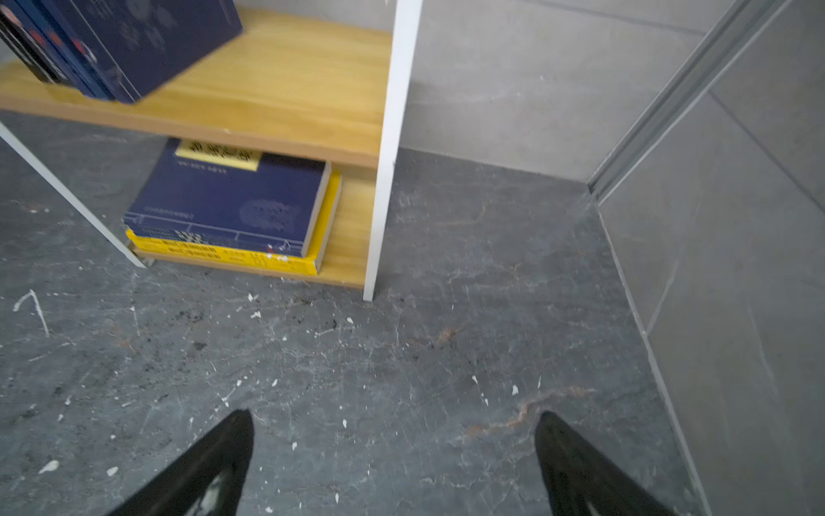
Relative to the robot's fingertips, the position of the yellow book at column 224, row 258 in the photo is higher.
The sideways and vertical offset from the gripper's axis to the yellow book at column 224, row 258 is 18.9 cm left and 6.0 cm down.
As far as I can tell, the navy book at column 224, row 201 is 31.3 cm from the camera.
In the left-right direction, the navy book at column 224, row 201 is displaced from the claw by 17.9 cm left.
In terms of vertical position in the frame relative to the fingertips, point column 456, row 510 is further down.
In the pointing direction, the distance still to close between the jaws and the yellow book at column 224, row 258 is 23.4 cm.
